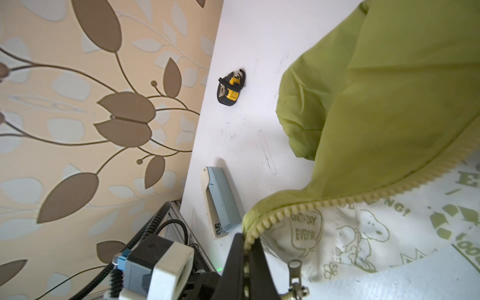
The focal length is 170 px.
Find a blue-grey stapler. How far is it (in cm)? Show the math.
Location: (224, 214)
Edges: (210, 166), (228, 231)
Size in the image = √((228 − 210)² + (231 − 166)²) = 67 px
True size ≈ 13.9 cm
Distance from the camera = focal length × true size / size in the image = 170 × 13.9 / 67 = 35.3 cm
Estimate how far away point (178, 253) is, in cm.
15.3
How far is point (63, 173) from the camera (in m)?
0.442
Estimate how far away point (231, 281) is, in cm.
6.1
